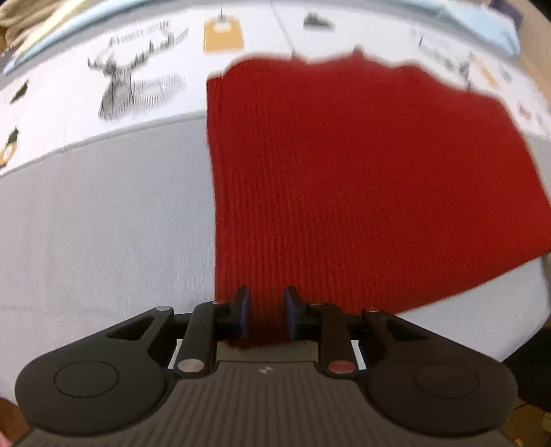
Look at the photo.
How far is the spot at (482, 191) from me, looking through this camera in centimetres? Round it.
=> 22 centimeters
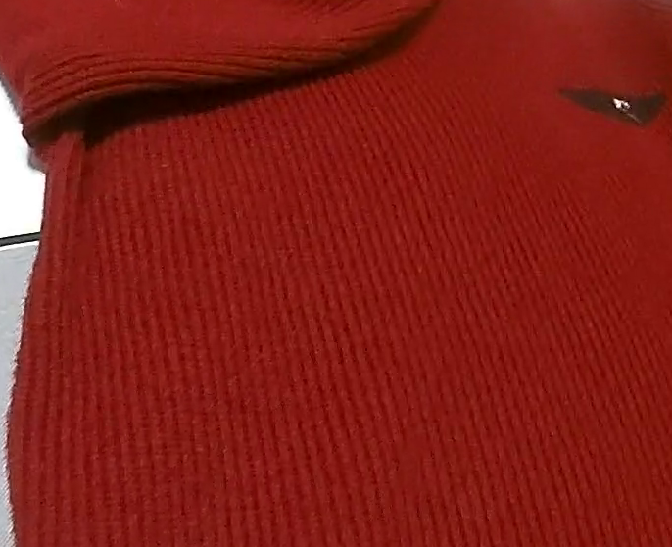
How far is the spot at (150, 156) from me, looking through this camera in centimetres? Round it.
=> 30 centimeters
